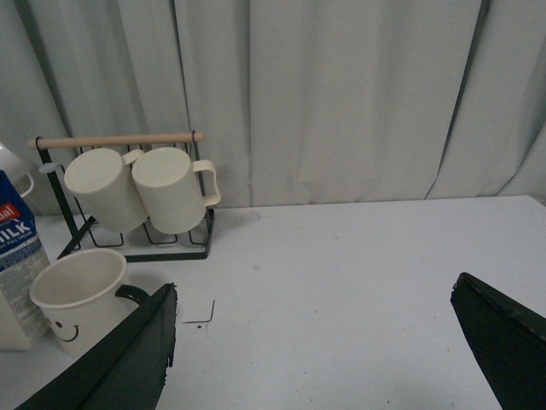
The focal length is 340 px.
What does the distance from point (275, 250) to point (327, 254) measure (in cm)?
8.1

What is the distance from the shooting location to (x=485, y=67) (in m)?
0.495

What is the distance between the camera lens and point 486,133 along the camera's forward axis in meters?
0.563

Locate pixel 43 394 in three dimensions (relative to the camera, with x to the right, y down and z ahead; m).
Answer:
(-0.042, 0.034, 0.062)

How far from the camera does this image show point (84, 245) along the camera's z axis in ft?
1.764

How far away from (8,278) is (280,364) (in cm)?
28.9

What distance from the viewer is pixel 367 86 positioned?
515 mm

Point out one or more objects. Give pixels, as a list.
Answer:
- cup [78,295]

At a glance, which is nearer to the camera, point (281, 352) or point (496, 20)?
point (281, 352)

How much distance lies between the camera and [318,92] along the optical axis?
1.693 feet

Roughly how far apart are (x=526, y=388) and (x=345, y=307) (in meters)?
0.371

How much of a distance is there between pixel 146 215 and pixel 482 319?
465 mm

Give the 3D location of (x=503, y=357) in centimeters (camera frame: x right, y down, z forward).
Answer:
(5.5, 3.5, 8.0)

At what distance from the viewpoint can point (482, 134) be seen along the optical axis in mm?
565

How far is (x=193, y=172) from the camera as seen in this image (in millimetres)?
442

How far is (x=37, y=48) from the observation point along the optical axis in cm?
47.2

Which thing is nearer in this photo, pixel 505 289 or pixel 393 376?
pixel 393 376

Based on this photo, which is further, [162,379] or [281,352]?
[281,352]
